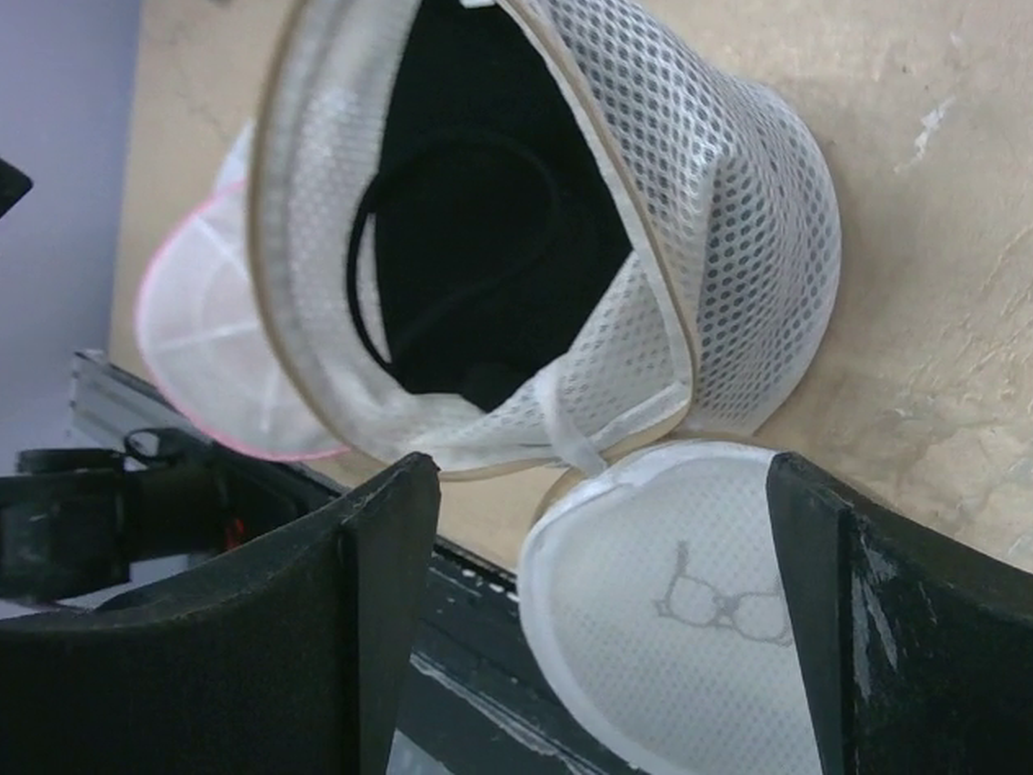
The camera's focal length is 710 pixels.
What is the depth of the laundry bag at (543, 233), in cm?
24.1
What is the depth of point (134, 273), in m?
0.62
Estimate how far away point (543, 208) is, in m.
0.22
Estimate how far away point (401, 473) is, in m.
0.13
